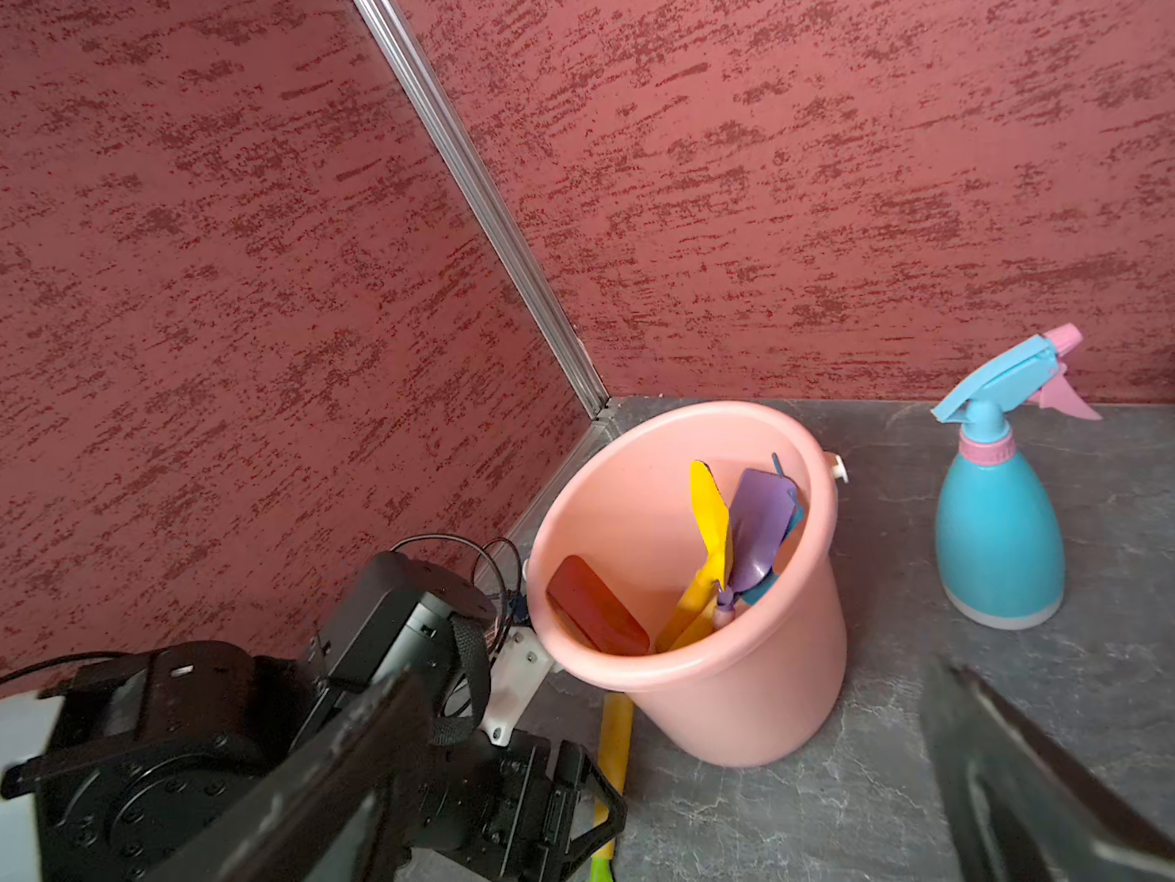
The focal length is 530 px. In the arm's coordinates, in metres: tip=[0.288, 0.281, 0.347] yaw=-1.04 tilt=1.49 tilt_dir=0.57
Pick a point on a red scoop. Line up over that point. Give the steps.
Red scoop: pixel (596, 606)
Spot straight below the gripper: below the image
Gap right in the image ≈ -0.136 m
Gap up in the image ≈ 0.189 m
Image right, in the arm's axes = (cos(yaw), sin(yaw)) = (cos(-1.04), sin(-1.04)) = (0.506, -0.862)
Image up, in the arm's axes = (-sin(yaw), cos(yaw)) = (0.862, 0.506)
Move = gap right × image right + gap up × image up = -0.136 × (0.506, -0.862) + 0.189 × (0.862, 0.506) = (0.094, 0.213) m
Goal = tip + move = (0.288, 0.281) + (0.094, 0.213) = (0.382, 0.494) m
Distance to move = √(0.094² + 0.213²) = 0.233 m
Lined up already (within 0.02 m)? 0.233 ≥ 0.02, so no
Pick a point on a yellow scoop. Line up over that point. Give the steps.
Yellow scoop: pixel (711, 523)
Spot straight below the gripper: below the image
Gap right in the image ≈ -0.045 m
Gap up in the image ≈ 0.219 m
Image right, in the arm's axes = (cos(yaw), sin(yaw)) = (cos(-1.04), sin(-1.04)) = (0.506, -0.862)
Image up, in the arm's axes = (-sin(yaw), cos(yaw)) = (0.862, 0.506)
Move = gap right × image right + gap up × image up = -0.045 × (0.506, -0.862) + 0.219 × (0.862, 0.506) = (0.166, 0.150) m
Goal = tip + move = (0.288, 0.281) + (0.166, 0.150) = (0.454, 0.431) m
Distance to move = √(0.166² + 0.150²) = 0.224 m
Lined up already (within 0.02 m)? 0.224 ≥ 0.02, so no
